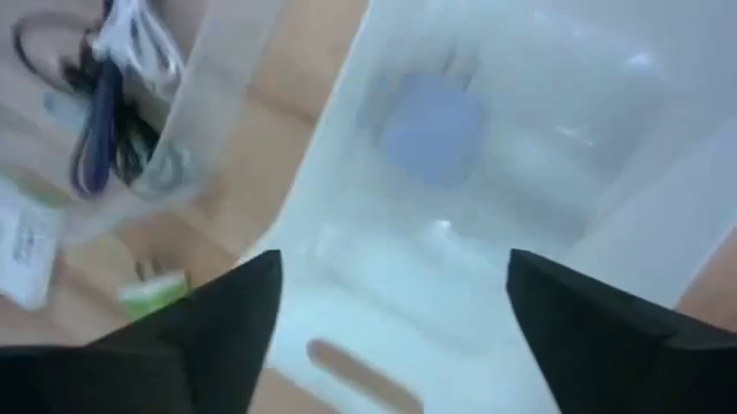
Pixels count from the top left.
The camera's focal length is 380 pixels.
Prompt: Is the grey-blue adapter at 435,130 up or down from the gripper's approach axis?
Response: up

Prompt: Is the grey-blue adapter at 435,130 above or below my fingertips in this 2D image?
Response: above

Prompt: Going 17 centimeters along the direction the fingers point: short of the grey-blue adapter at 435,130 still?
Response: no

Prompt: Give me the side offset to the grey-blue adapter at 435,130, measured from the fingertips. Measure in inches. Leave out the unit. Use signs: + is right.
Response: 1.1

